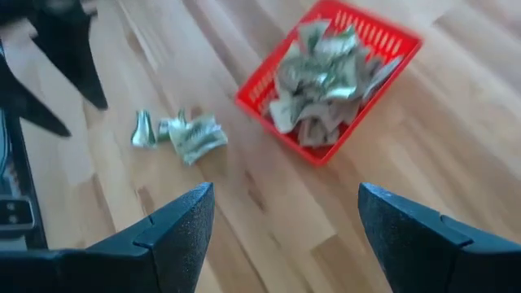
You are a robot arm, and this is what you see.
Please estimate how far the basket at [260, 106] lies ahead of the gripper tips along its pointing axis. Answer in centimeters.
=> Roughly 19.8 cm.
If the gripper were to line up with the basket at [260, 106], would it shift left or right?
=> Left.
